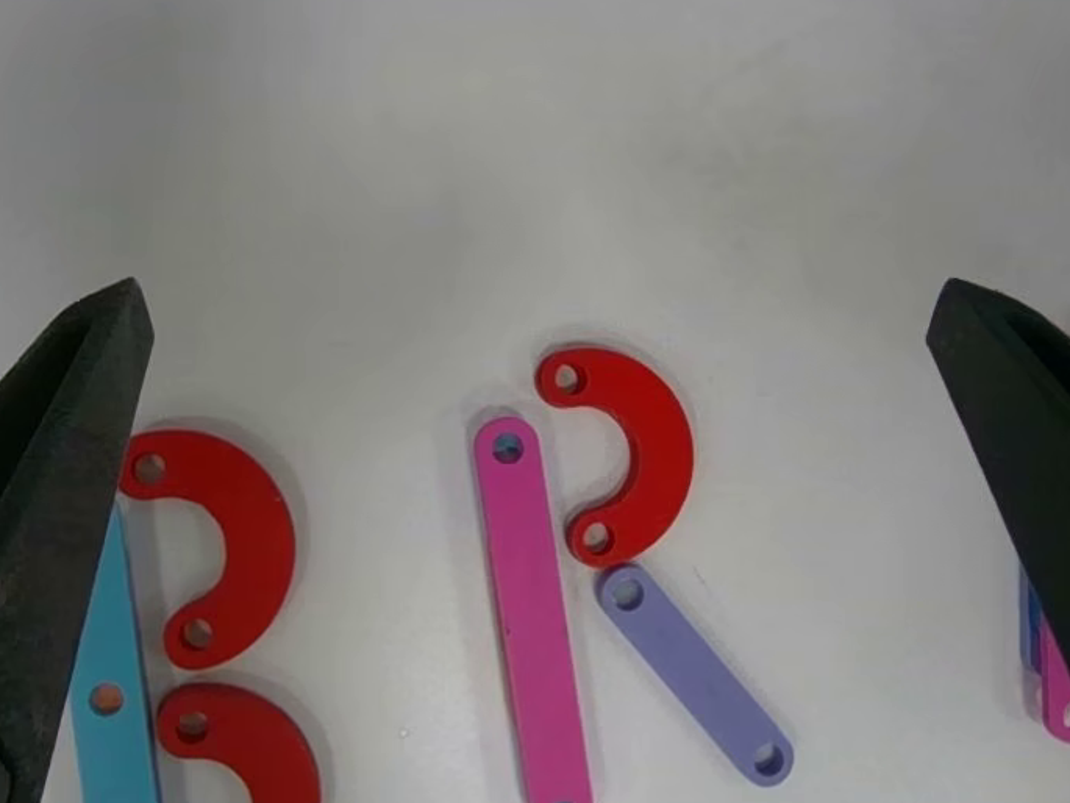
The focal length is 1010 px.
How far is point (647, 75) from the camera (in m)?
0.329
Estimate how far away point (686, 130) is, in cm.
32.9
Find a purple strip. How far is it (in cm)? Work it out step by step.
Location: (699, 674)
Opposite edges: (610, 572), (783, 780)
Apparent span = sqrt((783 - 610)**2 + (780 - 572)**2) = 271 px
Real span ~ 8.9 cm
Depth = focal length * real span / apparent span = 1010 * 8.9 / 271 = 33.2 cm
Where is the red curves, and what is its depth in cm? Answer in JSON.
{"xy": [239, 542], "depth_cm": 29.6}
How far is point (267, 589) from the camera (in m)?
0.297
